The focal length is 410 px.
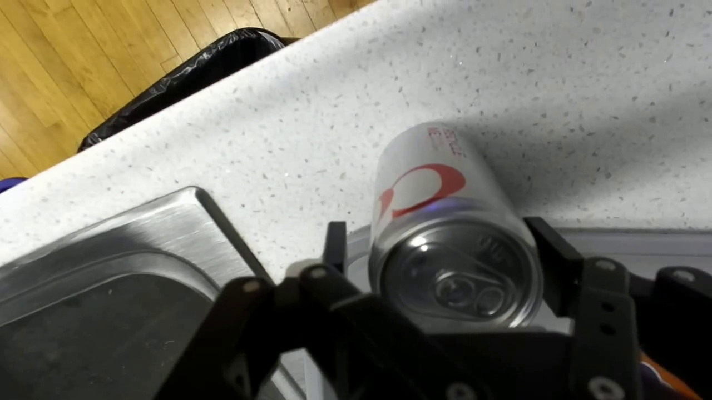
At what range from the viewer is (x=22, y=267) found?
0.26 meters

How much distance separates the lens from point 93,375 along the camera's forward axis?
1.179 ft

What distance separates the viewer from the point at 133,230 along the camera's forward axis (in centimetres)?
24.9

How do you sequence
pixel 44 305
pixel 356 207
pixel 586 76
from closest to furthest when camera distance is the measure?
pixel 586 76
pixel 356 207
pixel 44 305

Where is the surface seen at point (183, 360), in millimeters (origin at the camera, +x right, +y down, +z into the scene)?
(-38, 34, 88)

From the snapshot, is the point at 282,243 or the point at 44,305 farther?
the point at 44,305

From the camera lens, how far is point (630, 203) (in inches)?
8.85

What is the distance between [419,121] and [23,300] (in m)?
0.29

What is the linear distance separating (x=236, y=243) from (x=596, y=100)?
215mm

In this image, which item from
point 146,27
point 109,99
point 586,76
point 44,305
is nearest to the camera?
point 586,76

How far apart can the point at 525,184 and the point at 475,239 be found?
0.11 m

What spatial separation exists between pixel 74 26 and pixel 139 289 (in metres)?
1.19

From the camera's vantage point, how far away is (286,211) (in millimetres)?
241

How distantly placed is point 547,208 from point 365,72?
12.6cm

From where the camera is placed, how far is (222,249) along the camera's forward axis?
0.828 feet

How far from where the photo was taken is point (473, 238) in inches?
5.06

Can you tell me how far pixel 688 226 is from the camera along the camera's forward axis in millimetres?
228

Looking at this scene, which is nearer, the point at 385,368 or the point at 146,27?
the point at 385,368

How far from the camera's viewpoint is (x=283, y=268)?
25.7cm

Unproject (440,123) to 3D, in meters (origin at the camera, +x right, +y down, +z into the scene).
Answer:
(0.042, -0.040, 0.211)

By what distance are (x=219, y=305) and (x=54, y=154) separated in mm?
1538

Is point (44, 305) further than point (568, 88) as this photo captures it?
Yes

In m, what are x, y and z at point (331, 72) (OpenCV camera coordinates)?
(-0.014, -0.065, 0.205)
